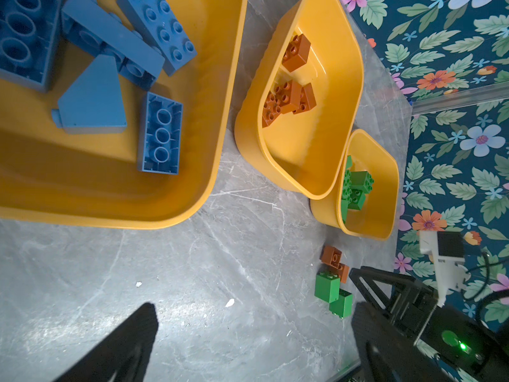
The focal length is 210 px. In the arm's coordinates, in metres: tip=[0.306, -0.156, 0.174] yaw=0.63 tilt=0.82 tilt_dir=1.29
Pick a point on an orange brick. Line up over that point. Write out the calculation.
Orange brick: pixel (298, 49)
Going straight down, the gripper lands at: (152, 247)
Offset right in the picture ~ 0.170 m
Offset up in the picture ~ 0.234 m
Picture right, in the arm's axes = (cos(yaw), sin(yaw)) = (cos(0.63), sin(0.63)) = (0.808, 0.589)
Picture up, in the arm's axes = (-sin(yaw), cos(yaw)) = (-0.589, 0.808)
Move = offset right * picture right + offset up * picture up = 0.170 * (0.808, 0.589) + 0.234 * (-0.589, 0.808) = (0.000, 0.289) m
Target = tip + move = (0.306, -0.156) + (0.000, 0.289) = (0.306, 0.133) m
Distance to move = sqrt(0.000**2 + 0.289**2) = 0.289 m
Already lined up (within 0.02 m)? 0.289 >= 0.02, so no
